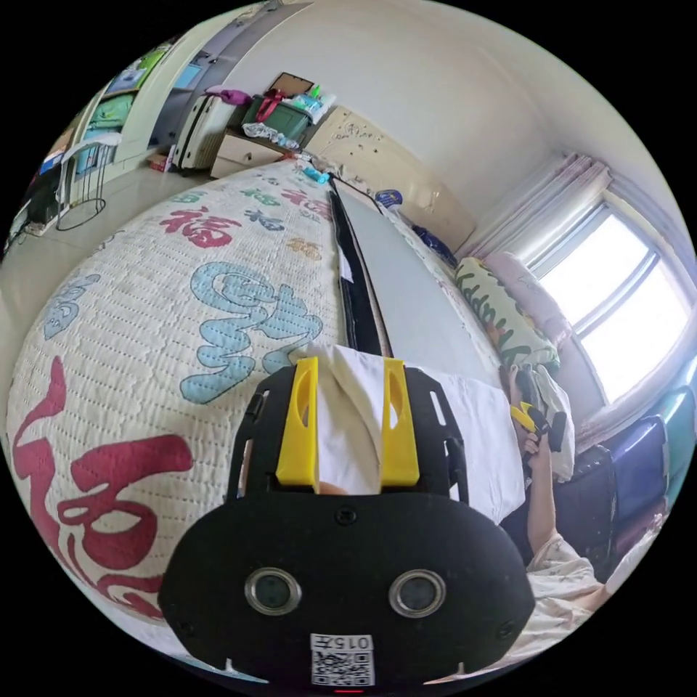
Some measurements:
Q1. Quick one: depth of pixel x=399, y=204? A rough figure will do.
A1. Approx. 327 centimetres

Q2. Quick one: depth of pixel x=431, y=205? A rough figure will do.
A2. Approx. 343 centimetres

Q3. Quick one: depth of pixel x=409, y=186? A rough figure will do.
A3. Approx. 311 centimetres

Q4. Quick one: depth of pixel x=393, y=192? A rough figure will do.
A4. Approx. 312 centimetres

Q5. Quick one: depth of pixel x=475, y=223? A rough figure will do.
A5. Approx. 372 centimetres

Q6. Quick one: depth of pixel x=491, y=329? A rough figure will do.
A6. Approx. 213 centimetres

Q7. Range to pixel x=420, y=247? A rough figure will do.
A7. Approx. 261 centimetres

